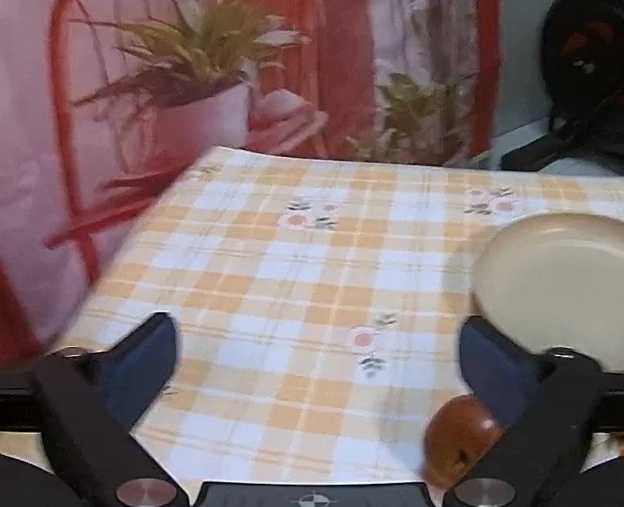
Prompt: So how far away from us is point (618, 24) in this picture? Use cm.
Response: 124.9 cm

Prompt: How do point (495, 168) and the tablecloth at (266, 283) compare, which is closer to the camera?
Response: the tablecloth at (266, 283)

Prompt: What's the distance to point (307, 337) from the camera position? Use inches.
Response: 17.5 in

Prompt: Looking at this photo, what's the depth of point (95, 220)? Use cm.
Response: 69.1 cm

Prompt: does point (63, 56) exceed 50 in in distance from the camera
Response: no

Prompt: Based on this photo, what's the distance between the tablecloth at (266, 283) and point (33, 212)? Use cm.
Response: 32.1 cm

